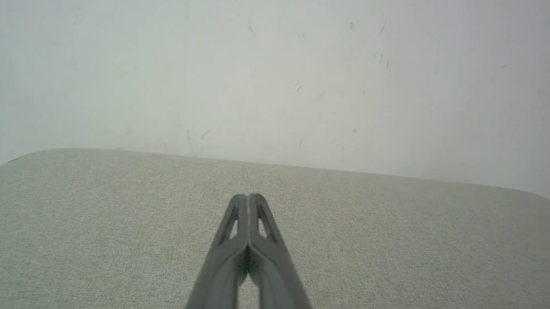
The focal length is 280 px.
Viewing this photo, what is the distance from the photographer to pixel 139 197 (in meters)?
0.35

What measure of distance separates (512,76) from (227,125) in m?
0.65

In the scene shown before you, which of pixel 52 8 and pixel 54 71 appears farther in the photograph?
pixel 54 71

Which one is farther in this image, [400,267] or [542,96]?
[542,96]

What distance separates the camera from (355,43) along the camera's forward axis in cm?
58.2

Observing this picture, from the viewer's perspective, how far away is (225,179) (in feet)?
1.38

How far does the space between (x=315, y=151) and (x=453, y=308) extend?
1.487ft

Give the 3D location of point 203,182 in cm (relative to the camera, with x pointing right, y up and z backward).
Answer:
(-10.7, -4.1, -40.4)

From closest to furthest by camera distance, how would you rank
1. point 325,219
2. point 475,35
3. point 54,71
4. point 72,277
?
1. point 72,277
2. point 325,219
3. point 54,71
4. point 475,35

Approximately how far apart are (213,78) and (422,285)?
50.5 centimetres

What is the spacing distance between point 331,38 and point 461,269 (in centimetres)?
45.8

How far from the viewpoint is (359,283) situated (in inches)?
10.65

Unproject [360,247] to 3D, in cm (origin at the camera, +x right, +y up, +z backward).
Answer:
(9.6, -10.5, -31.6)

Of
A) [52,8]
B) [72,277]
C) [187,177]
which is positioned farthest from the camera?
[52,8]

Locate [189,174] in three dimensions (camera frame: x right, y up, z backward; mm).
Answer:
(-134, -31, -425)

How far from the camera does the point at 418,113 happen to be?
665 millimetres

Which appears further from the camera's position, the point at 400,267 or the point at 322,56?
the point at 322,56

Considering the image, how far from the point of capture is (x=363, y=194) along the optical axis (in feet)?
1.43

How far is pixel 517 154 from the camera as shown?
0.74m

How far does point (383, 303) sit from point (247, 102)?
0.47 m

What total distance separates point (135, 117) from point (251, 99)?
0.862 feet

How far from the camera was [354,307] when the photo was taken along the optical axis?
9.74 inches

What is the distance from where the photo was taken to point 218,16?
535 millimetres
